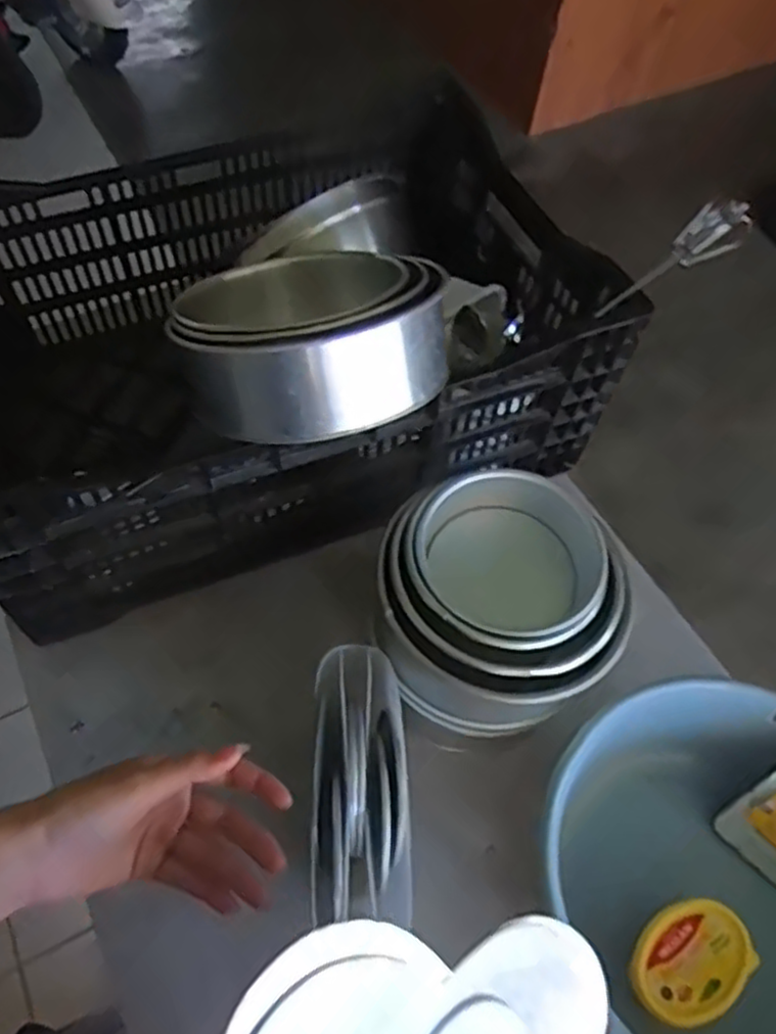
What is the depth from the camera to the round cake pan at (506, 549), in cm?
55.9
